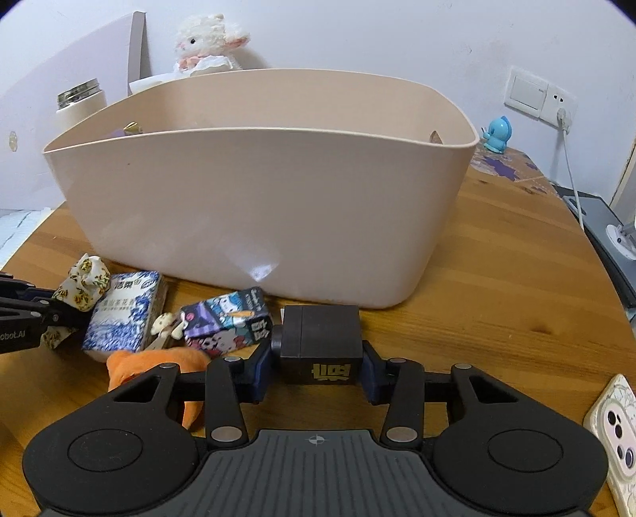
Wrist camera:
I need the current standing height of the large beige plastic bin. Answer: About 11.8cm
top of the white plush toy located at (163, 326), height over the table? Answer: About 1.7cm
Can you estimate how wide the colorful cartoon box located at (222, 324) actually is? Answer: About 3.2cm
